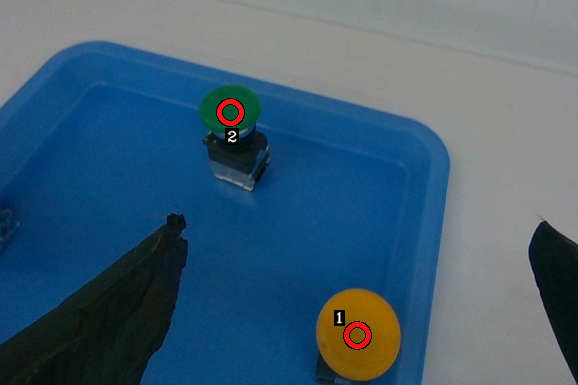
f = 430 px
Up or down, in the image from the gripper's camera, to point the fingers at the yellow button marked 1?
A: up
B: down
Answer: B: down
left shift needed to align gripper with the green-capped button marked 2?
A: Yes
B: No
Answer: A: Yes
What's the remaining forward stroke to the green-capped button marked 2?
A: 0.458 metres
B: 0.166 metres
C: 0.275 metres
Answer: B: 0.166 metres
